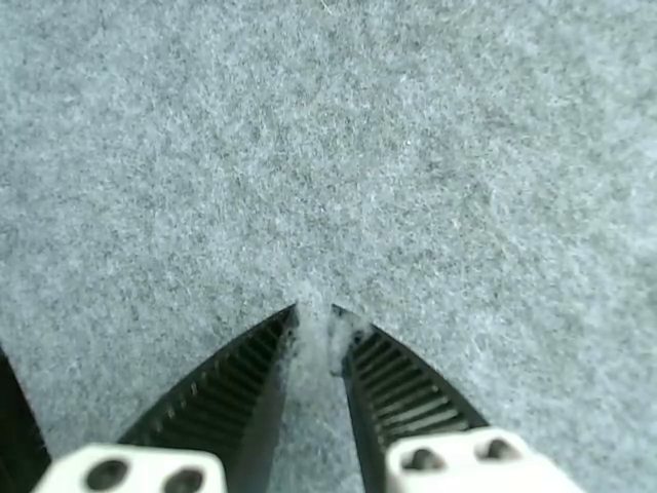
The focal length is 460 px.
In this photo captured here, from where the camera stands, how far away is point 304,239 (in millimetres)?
131

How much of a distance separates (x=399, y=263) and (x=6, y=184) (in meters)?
0.126

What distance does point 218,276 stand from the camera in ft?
0.442

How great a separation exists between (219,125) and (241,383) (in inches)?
3.09

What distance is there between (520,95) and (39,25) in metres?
0.153

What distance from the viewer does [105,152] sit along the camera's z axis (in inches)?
5.69

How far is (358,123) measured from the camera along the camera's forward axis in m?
0.132

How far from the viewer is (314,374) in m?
0.126

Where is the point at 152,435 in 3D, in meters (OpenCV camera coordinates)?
(-0.030, 0.033, 0.080)

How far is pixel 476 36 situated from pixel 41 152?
13.6 centimetres

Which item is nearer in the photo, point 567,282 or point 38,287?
point 567,282

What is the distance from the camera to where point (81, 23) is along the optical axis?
15.0cm

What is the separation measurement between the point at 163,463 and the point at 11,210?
4.56 inches

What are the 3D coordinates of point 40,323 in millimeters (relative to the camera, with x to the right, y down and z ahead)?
(-87, 24, 141)

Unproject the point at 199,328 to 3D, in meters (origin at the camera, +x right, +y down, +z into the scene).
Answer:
(-0.037, 0.024, 0.134)

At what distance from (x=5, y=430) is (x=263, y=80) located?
124 millimetres

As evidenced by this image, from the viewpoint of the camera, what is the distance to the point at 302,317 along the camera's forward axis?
0.129m

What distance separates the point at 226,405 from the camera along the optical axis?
0.091m

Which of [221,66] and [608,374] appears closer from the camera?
[608,374]

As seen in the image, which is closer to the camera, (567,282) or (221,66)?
(567,282)

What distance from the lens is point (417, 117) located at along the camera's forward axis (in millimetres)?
129
